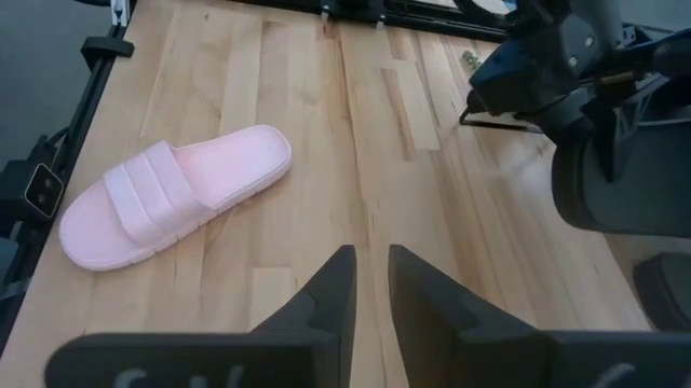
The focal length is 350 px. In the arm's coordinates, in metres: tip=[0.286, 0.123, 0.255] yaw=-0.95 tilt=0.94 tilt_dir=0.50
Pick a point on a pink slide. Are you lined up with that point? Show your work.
Pink slide: pixel (173, 194)
Going straight down, the gripper lands at: (306, 364)
Error right in the image ≈ -0.143 m
Error up in the image ≈ 0.138 m
Image right, in the arm's axes = (cos(yaw), sin(yaw)) = (cos(-0.95), sin(-0.95)) = (0.582, -0.813)
Image up, in the arm's axes = (-sin(yaw), cos(yaw)) = (0.813, 0.582)
Move = error right · image right + error up · image up = -0.143 · (0.582, -0.813) + 0.138 · (0.813, 0.582) = (0.029, 0.197) m
New position = tip + move = (0.286, 0.123) + (0.029, 0.197) = (0.315, 0.320) m
Distance to move = √(0.029² + 0.197²) = 0.199 m
Lined up (within 0.02 m)? 0.199 ≥ 0.02, so no
